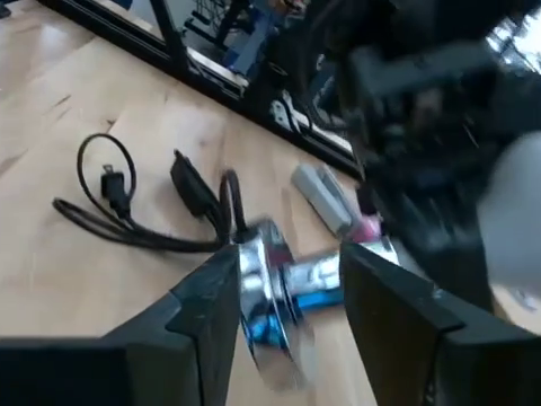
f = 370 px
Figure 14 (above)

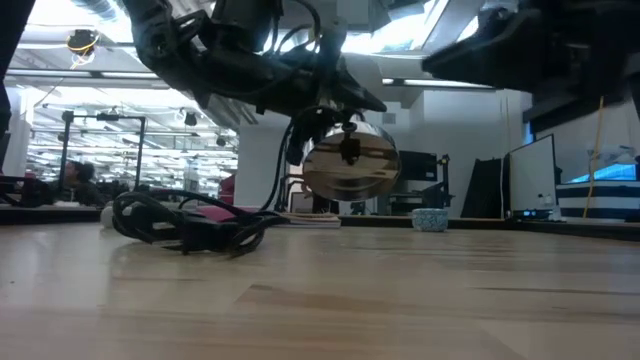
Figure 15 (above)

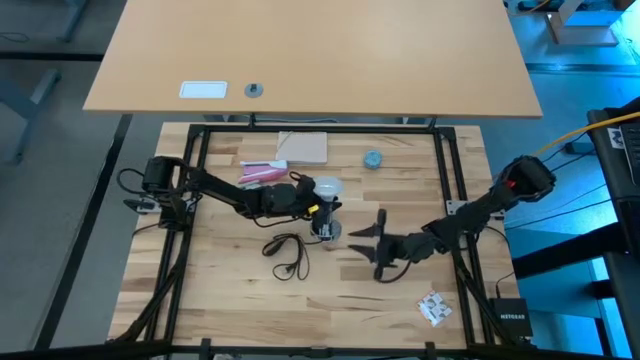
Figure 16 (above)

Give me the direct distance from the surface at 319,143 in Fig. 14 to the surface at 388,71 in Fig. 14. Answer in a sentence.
Going straight from the surface at 319,143 in Fig. 14 to the surface at 388,71 in Fig. 14 covers 50.9 cm.
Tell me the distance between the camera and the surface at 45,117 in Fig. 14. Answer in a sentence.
The distance between the camera and the surface at 45,117 in Fig. 14 comes out to 32.8 cm.
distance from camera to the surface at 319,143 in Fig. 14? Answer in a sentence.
In camera coordinates, the surface at 319,143 in Fig. 14 has a depth of 66.2 cm.
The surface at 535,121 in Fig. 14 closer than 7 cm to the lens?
No.
